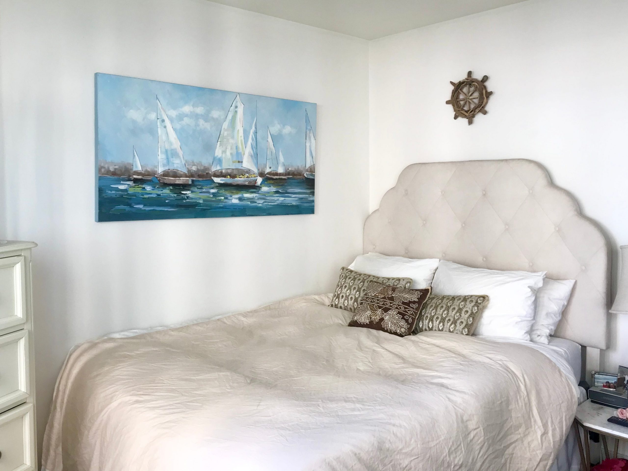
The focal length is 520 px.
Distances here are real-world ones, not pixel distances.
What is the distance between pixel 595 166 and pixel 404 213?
121cm

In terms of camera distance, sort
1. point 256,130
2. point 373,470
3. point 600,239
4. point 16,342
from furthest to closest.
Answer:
point 256,130 → point 600,239 → point 16,342 → point 373,470

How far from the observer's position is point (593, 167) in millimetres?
2777

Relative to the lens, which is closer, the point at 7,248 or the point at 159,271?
the point at 7,248

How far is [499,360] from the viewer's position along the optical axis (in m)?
2.33

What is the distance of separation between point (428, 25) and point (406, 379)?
2412 millimetres

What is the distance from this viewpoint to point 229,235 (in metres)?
3.14

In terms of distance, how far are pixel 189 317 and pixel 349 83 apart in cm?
199

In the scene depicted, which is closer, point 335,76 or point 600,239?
point 600,239

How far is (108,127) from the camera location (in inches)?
101

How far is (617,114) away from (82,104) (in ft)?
8.79

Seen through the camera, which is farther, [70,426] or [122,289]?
[122,289]

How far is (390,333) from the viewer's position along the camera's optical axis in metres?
2.75

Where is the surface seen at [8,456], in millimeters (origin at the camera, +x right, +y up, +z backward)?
(-1104, -799, -1888)

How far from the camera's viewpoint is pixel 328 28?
354cm

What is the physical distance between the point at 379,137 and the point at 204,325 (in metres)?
1.90

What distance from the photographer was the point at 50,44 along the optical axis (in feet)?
7.87

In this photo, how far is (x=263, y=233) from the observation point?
3311 millimetres

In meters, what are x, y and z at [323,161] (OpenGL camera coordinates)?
(0.06, 0.52, -3.63)

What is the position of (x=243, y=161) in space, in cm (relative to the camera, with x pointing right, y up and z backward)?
(-42, 45, -314)

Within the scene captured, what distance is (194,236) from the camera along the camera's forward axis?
2.98 m

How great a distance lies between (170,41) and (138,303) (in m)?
1.42

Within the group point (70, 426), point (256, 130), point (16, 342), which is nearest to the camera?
point (16, 342)
